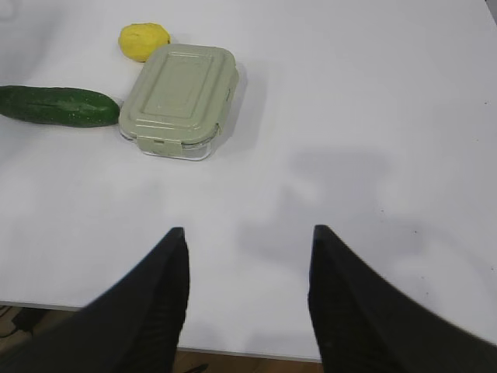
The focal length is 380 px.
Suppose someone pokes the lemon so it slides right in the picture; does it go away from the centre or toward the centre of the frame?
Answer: Toward the centre.
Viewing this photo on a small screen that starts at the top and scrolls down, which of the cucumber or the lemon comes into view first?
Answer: The lemon.
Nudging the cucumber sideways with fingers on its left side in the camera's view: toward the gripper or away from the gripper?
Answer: Toward the gripper.
